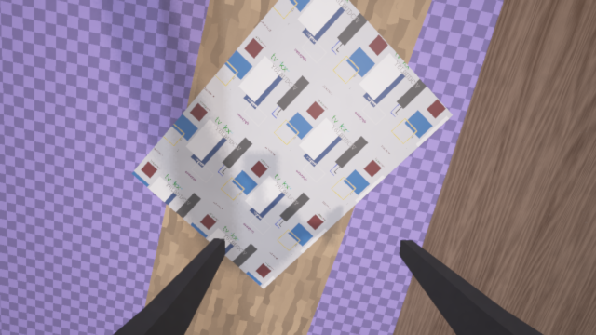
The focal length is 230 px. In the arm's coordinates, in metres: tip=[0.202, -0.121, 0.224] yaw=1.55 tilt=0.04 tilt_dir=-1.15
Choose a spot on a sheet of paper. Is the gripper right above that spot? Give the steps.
Sheet of paper: pixel (291, 134)
Where the gripper would land: (309, 189)
Error right in the picture ~ -0.020 m
Error up in the picture ~ 0.062 m
Picture right, in the arm's axes = (cos(yaw), sin(yaw)) = (cos(1.55), sin(1.55)) = (0.021, 1.000)
Picture up, in the arm's axes = (-sin(yaw), cos(yaw)) = (-1.000, 0.021)
Move = error right * picture right + error up * picture up = -0.020 * (0.021, 1.000) + 0.062 * (-1.000, 0.021) = (-0.062, -0.019) m
Goal = tip + move = (0.202, -0.121) + (-0.062, -0.019) = (0.140, -0.140) m
Distance to move = sqrt((-0.062)**2 + (-0.019)**2) = 0.065 m
Lined up (within 0.02 m)? 0.065 >= 0.02, so no
